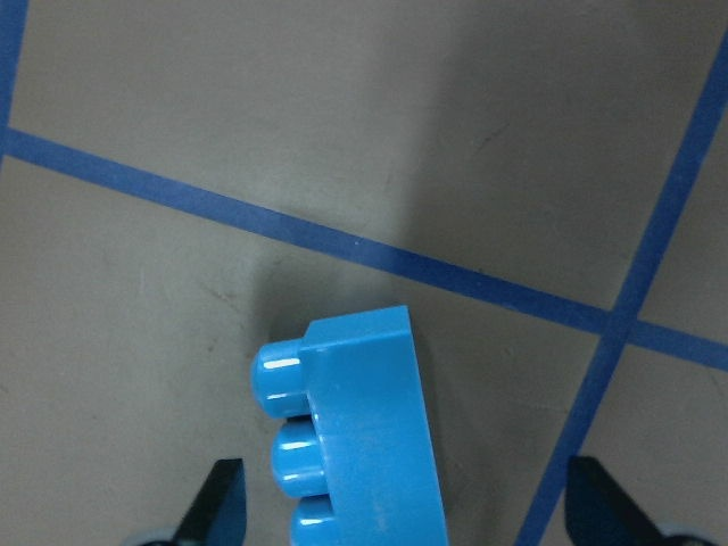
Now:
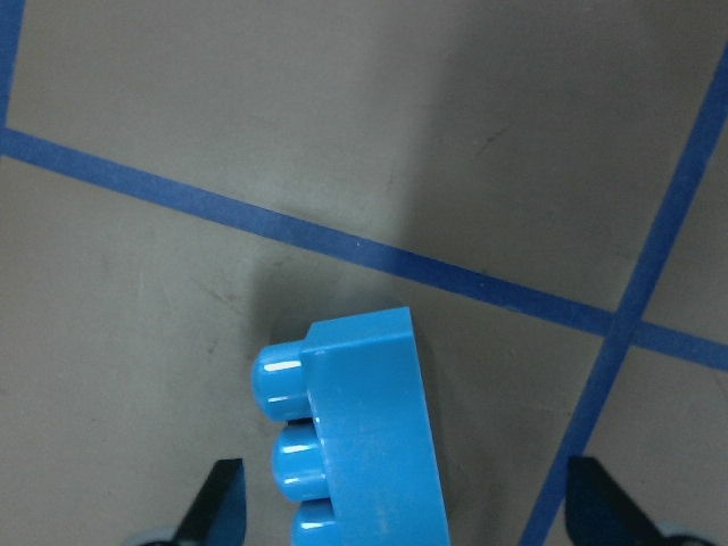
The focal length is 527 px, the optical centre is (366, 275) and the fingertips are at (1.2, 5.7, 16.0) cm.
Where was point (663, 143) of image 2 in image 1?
[658, 144]
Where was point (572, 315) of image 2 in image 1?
[569, 314]
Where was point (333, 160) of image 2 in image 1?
[332, 160]
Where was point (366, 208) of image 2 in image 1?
[365, 208]
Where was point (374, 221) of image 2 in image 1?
[373, 220]
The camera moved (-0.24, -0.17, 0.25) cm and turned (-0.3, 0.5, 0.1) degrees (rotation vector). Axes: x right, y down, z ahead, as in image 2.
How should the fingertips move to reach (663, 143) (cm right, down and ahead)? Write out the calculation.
In image 1: (658, 144)
Lens distortion: small
Corrected for the turn = (658, 144) rotated by (0.3, -0.5, -0.1) degrees = (652, 141)
Parallax in x = 652 - 663 = -11 px
Pixels from centre = 652 - 366 = 286 px
Depth = (focal length × move right - pixels from centre × move ahead) / parallax = (527 × (-0.24) - 286 × 0.25) / (-11) = (-126.48 - 71.5) / (-11) = -197.98 / (-11) = 18.0 cm
Right of the camera = (x - centre x) × depth / focal length = (663 - 366) × 18.0 / 527 = 10.1 cm
Down from the camera = (y - centre y) × depth / focal length = (143 - 275) × 18.0 / 527 = -4.5 cm
Offset = (right, down, depth) - fingertips = (10.1, -4.5, 18.0) - (1.2, 5.7, 16.0) = (8.9, -10.2, 2.0) cm
Between the fingers? no
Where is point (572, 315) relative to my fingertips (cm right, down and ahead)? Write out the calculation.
In image 1: (569, 314)
Lens distortion: small
Corrected for the turn = (569, 314) rotated by (0.3, -0.5, -0.1) degrees = (564, 311)
Parallax in x = 564 - 572 = -8 px, too small to triangulate
Depth by eye ≈ 19.5 cm
Right of the camera = (x - centre x) × depth / focal length = (572 - 366) × 19.5 / 527 = 7.6 cm
Down from the camera = (y - centre y) × depth / focal length = (315 - 275) × 19.5 / 527 = 1.5 cm
Offset = (right, down, depth) - fingertips = (7.6, 1.5, 19.5) - (1.2, 5.7, 16.0) = (6.4, -4.2, 3.5) cm
Between the fingers? no
